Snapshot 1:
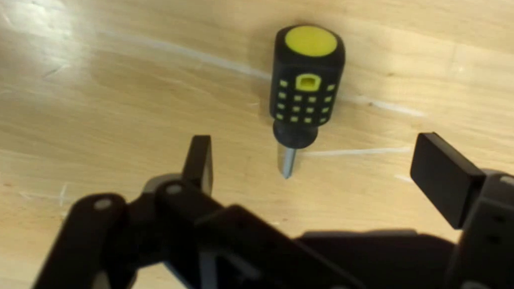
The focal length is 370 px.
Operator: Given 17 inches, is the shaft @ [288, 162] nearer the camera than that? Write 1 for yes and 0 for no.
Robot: 1
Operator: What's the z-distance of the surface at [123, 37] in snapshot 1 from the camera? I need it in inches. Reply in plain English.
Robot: Estimated at 8.0 inches.
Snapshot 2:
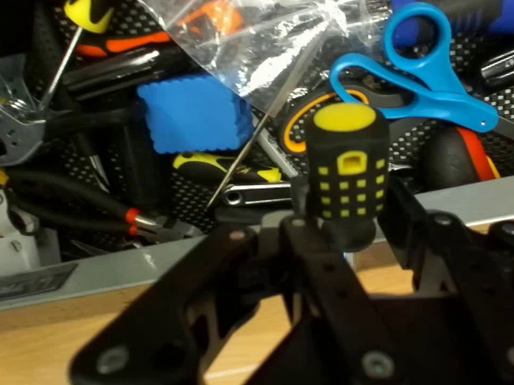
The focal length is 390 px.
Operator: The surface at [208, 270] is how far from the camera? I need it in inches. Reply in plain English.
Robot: The depth is 4.1 inches.
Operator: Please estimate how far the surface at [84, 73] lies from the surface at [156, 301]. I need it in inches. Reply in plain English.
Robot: Somewhere around 9.0 inches.
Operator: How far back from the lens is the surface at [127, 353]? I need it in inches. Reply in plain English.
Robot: 3.1 inches, roughly.
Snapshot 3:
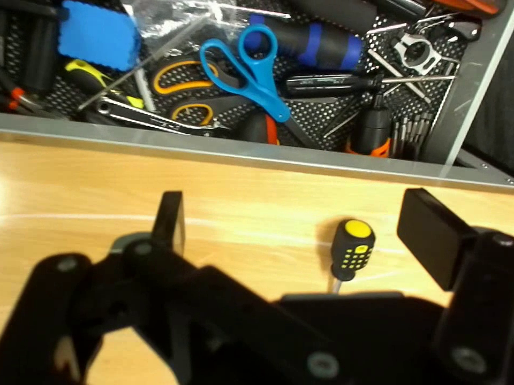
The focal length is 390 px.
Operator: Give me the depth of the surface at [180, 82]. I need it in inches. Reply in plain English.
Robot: The camera is 18.4 inches from the surface at [180, 82].
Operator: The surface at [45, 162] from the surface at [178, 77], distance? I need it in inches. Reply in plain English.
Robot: About 7.6 inches, straight-line.
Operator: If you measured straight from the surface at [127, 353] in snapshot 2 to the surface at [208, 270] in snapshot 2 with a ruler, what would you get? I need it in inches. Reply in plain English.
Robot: Best guess: 1.2 inches.
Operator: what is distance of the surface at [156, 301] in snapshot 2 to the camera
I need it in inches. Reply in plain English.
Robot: 3.7 inches or so.
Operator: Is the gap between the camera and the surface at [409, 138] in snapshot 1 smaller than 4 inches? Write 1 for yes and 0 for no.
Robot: 0
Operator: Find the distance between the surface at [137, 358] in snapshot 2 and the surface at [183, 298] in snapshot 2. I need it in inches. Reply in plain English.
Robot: It comes to 0.7 inches.
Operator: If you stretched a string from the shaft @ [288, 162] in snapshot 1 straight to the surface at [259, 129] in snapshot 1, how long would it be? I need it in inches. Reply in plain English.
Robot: It's about 1.2 inches.
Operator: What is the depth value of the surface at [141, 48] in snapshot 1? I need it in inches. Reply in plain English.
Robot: 8.1 inches or so.
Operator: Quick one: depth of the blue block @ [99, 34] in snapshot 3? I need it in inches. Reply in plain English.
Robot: It's about 15.7 inches away.
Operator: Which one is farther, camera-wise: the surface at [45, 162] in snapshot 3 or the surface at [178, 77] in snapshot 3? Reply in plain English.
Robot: The surface at [178, 77] in snapshot 3, by depth.
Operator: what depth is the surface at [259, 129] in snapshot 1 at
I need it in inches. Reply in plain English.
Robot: Its depth is about 9.1 inches.
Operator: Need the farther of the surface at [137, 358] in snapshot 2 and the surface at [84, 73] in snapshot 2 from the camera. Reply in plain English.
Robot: The surface at [84, 73] in snapshot 2 is deeper.
